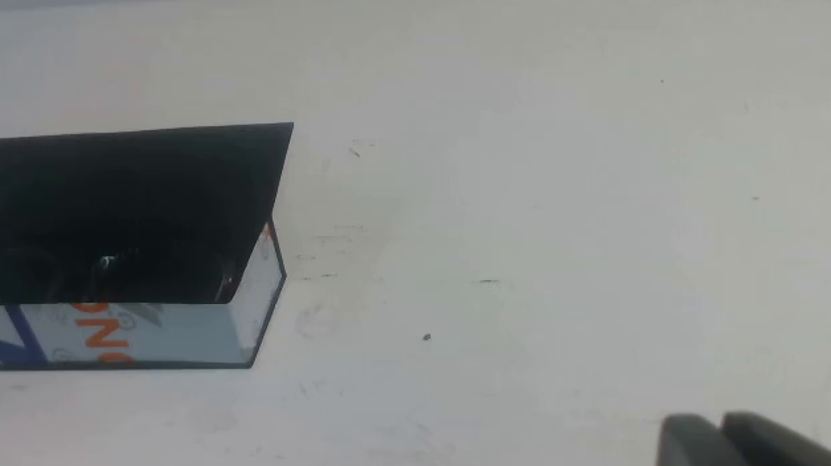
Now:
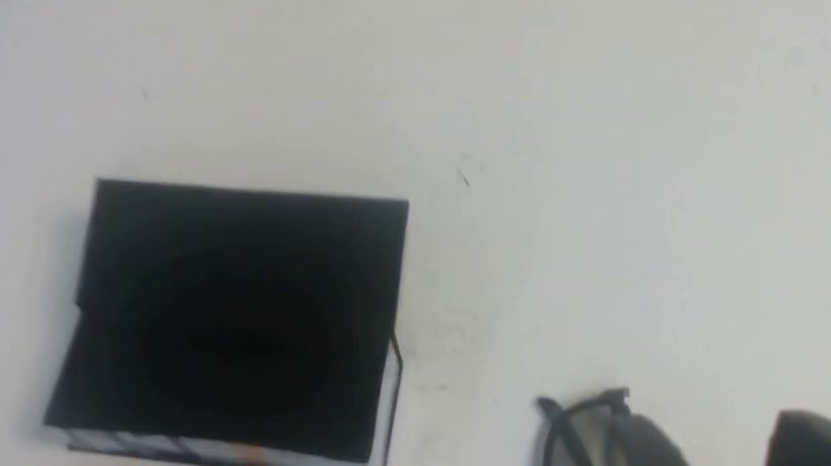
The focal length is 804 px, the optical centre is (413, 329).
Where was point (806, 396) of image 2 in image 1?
[682, 261]
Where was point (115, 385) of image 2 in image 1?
out of view
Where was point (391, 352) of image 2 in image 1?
[269, 239]
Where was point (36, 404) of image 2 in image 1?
out of view
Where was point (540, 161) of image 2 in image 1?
[419, 137]
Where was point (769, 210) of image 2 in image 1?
[627, 148]
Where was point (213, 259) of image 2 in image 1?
[90, 168]
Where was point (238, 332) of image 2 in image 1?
[107, 214]
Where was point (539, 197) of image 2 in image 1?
[419, 158]
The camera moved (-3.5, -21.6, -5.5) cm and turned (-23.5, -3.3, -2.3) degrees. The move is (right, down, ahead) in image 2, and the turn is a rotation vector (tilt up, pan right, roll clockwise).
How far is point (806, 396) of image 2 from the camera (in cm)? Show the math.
Same point in image 1: (682, 261)
Lens distortion: small
Without the rotation = (682, 261) rotated by (23.5, 3.3, 2.3) degrees = (785, -96)
Parallax in y = -96 - 396 = -492 px
Pixels from centre = -96 - 329 = -425 px
Depth = (focal length * move down - pixels from centre * move ahead) / parallax = (804 * (-21.6) - (-425) * (-5.5)) / (-492) = (-17366.4 - 2337.5) / (-492) = -19703.9 / (-492) = 40.0 cm
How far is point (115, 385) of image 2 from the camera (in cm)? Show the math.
Same point in image 1: out of view, so can't triangulate
Depth ≈ 39.9 cm
